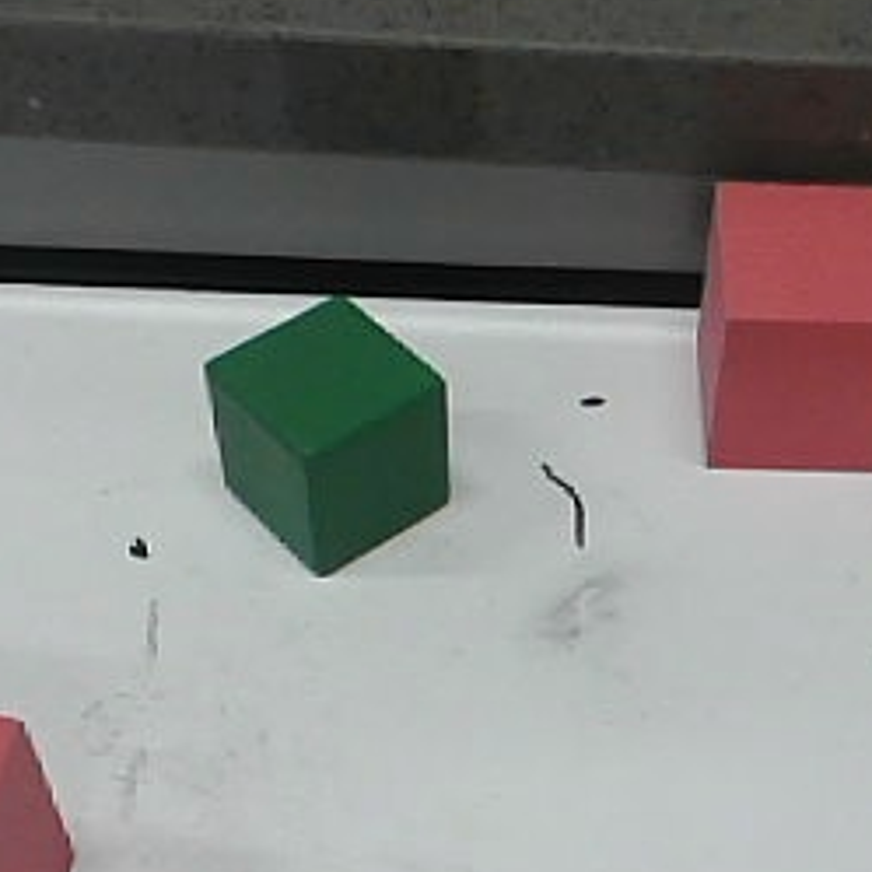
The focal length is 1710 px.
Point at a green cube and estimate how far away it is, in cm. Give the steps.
Pixel: (323, 404)
Edges: (278, 325), (389, 536)
Size in the image = sqrt((389 - 278)^2 + (536 - 325)^2) = 238 px
Real size ≈ 6.5 cm
Depth = focal length * real size / size in the image = 1710 * 6.5 / 238 = 46.7 cm
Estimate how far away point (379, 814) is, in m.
0.44
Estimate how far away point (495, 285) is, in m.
0.56
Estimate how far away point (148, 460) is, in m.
0.51
